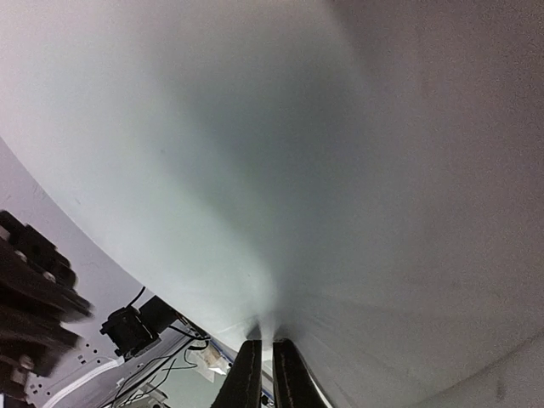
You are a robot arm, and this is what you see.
which nearer the spot at pixel (458, 267) or the spot at pixel (31, 224): spot at pixel (458, 267)
real distance the spot at pixel (458, 267) to the spot at pixel (287, 346) (cm): 5.7
deeper object, the spot at pixel (121, 391) vs the spot at pixel (287, 346): spot at pixel (121, 391)
distance from the spot at pixel (433, 361) to the spot at pixel (434, 319) (cm): 2.2
farther of the spot at pixel (109, 371) and the spot at pixel (434, 319): spot at pixel (109, 371)
the spot at pixel (433, 361) depth (from camera) (cm): 8.6
distance between the spot at pixel (31, 224) and the spot at pixel (109, 371) (cm): 43.6
